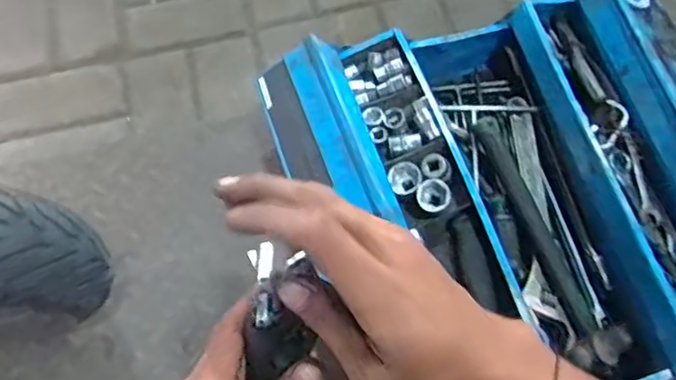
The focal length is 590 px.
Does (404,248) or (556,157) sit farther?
(556,157)

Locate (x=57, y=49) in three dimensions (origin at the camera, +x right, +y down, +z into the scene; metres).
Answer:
(-0.454, -0.229, 1.002)

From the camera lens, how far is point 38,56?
39.40 inches

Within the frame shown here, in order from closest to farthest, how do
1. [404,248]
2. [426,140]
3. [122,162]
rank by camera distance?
[404,248], [426,140], [122,162]

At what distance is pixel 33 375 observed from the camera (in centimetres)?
79.2

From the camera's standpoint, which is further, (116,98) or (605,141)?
(116,98)

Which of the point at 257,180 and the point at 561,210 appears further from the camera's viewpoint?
the point at 561,210

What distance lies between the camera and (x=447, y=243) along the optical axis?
28.51 inches

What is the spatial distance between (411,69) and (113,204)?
1.545 ft

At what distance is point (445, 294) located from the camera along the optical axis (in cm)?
29.7

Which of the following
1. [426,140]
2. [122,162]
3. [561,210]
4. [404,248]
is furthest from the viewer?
[122,162]

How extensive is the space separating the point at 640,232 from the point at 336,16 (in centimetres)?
60.0

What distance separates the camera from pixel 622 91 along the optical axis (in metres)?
0.78

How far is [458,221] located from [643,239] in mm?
220

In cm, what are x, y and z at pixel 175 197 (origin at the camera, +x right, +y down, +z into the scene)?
(-23.8, 1.1, 89.6)

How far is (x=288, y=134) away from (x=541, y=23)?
383mm

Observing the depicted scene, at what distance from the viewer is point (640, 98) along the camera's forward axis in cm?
75.7

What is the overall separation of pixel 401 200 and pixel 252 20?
46.3cm

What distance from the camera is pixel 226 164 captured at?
0.90 m

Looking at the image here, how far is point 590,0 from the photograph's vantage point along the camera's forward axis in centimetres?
81.8

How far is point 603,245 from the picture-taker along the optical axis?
75.7cm

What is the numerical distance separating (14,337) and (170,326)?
7.66 inches

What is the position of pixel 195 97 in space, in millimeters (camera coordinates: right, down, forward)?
(-227, -149, 972)
